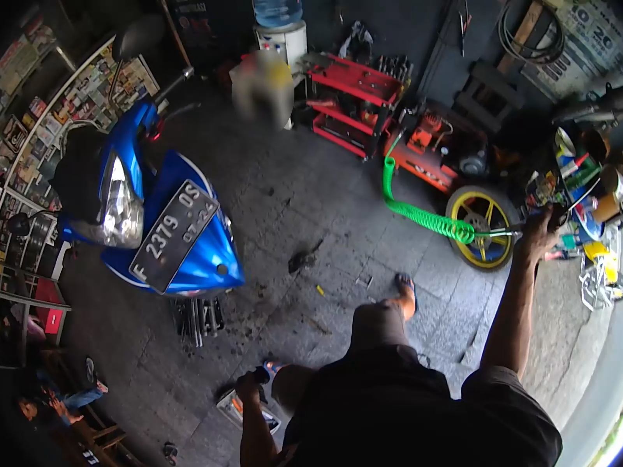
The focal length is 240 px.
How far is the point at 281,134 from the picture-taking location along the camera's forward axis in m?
1.545

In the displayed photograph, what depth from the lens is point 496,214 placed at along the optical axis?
991 mm

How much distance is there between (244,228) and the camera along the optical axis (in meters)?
1.399

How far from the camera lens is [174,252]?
49.8 centimetres

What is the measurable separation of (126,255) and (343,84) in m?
1.244

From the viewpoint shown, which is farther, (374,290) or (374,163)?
(374,163)

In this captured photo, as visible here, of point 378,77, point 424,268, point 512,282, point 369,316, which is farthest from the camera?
point 424,268

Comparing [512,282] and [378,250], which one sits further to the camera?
[378,250]

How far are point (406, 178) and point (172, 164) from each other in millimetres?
1304

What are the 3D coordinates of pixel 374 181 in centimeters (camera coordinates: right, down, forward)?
(39.7, -33.0, 145.8)

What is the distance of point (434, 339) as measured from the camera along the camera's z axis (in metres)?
1.170

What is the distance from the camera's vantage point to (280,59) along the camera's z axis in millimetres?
1135

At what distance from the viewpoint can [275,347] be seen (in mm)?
1208

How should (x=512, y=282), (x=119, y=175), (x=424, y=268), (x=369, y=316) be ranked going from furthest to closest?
(x=424, y=268) → (x=369, y=316) → (x=119, y=175) → (x=512, y=282)

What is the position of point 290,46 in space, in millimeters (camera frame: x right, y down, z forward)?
(-134, -1074, 1063)

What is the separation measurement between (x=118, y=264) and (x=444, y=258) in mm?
1564

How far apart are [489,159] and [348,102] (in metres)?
0.895

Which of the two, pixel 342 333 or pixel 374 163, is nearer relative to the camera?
pixel 342 333

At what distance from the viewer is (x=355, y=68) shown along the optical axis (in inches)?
43.66

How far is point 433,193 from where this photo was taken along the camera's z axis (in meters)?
1.327

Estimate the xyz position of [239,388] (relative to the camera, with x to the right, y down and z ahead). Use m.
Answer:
(-0.201, 0.420, 0.532)

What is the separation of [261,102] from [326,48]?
56.2 centimetres

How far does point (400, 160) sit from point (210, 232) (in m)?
1.197
